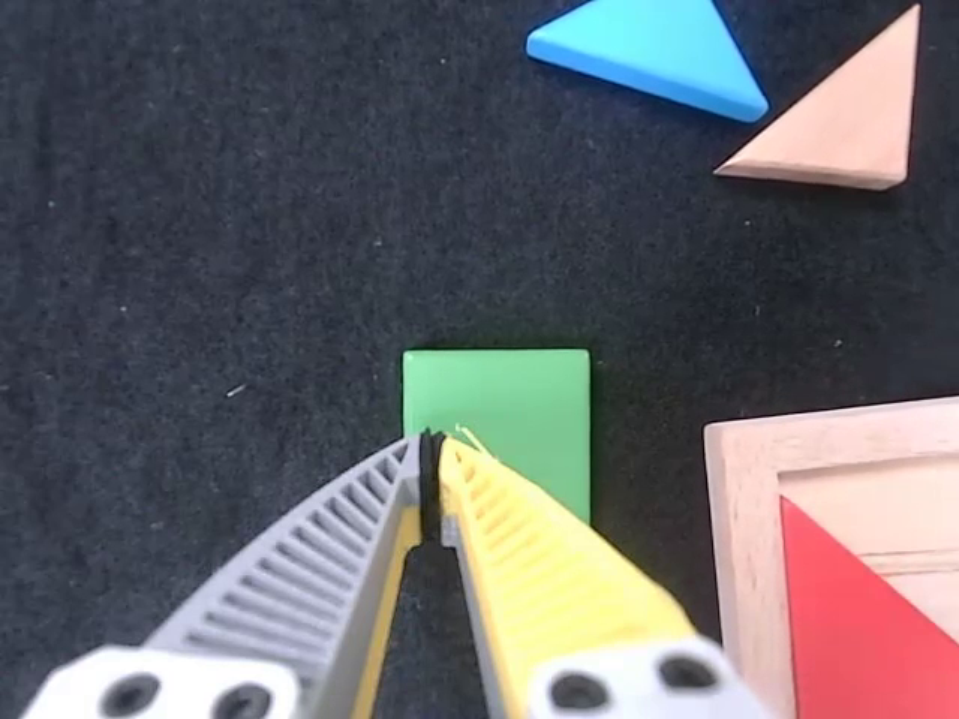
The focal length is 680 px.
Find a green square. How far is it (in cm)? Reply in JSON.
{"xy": [498, 412], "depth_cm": 12.8}
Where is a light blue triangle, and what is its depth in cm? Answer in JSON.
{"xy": [652, 53], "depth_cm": 12.7}
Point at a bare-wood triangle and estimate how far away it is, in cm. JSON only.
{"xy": [839, 128], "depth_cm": 12.8}
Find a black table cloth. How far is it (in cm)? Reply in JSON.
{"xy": [195, 225], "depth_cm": 13.2}
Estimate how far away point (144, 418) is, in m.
0.132
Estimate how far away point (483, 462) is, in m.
0.117
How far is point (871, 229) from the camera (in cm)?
13.5
